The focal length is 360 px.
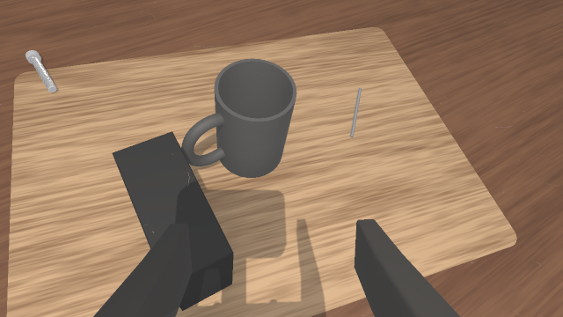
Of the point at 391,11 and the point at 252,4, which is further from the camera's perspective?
the point at 391,11

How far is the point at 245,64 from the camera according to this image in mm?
304

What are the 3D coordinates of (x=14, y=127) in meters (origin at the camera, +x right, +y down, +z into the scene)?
(-0.253, -0.030, 0.344)

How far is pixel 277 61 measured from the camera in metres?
0.43

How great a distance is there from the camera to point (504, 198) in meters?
0.37

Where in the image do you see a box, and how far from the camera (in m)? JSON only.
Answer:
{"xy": [177, 201], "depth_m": 0.232}

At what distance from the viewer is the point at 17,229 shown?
0.973 feet

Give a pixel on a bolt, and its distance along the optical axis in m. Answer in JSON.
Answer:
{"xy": [40, 70], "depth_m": 0.370}

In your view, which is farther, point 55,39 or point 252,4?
point 252,4

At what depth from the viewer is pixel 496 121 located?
1.401 ft

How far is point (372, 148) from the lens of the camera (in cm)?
38.3

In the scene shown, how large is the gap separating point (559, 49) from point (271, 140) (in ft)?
1.56

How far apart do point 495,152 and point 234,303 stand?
1.052 ft

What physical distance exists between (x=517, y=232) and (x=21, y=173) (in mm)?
464

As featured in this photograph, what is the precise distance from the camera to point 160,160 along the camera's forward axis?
0.805 feet

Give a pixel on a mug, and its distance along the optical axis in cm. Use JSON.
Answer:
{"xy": [241, 134], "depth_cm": 28.7}

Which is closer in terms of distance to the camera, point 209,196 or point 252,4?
point 209,196

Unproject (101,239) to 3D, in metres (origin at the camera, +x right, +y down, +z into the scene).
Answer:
(-0.149, 0.067, 0.301)

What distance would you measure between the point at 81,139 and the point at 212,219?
0.644ft

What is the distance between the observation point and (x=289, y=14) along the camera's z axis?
1.574 feet
